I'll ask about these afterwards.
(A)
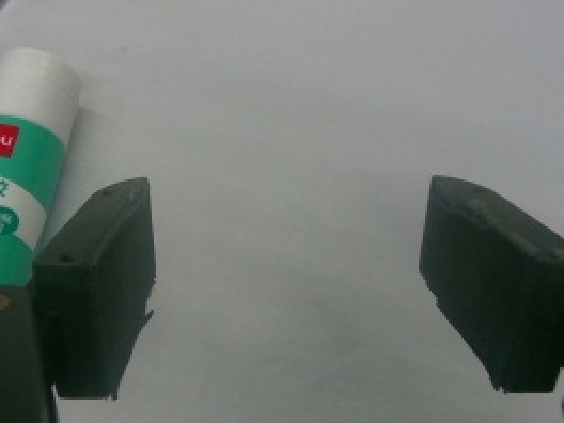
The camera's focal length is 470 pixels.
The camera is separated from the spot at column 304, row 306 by 5.1 inches.
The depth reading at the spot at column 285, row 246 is 5.5 inches.
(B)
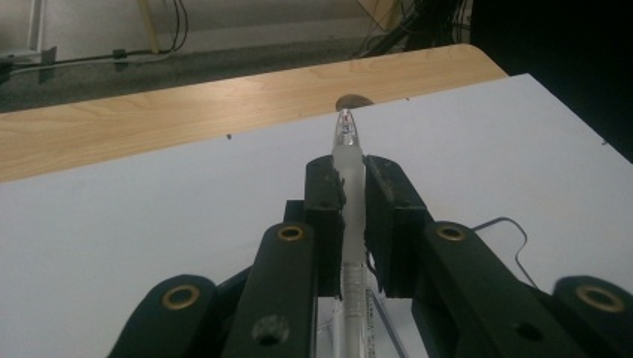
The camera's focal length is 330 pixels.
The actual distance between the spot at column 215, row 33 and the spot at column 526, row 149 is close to 59.9 inches.
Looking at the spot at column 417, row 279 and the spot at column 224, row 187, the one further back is the spot at column 224, row 187.
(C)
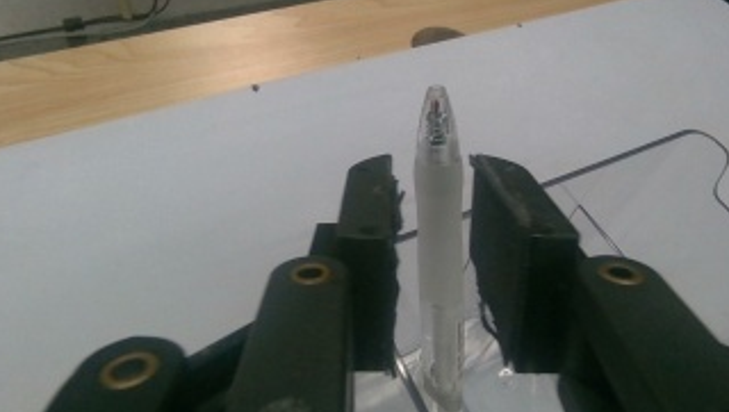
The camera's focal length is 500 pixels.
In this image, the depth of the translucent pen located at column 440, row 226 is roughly 3.7 inches.
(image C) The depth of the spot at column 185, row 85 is 12.9 inches.
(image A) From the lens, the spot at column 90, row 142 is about 5.9 inches away.
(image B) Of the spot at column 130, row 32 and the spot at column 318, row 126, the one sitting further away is the spot at column 130, row 32.
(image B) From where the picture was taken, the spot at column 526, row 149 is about 13.6 inches away.
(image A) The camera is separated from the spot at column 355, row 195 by 5.8 inches.
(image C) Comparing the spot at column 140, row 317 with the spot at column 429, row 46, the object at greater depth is the spot at column 429, row 46.
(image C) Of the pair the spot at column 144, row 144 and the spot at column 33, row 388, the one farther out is the spot at column 144, row 144.
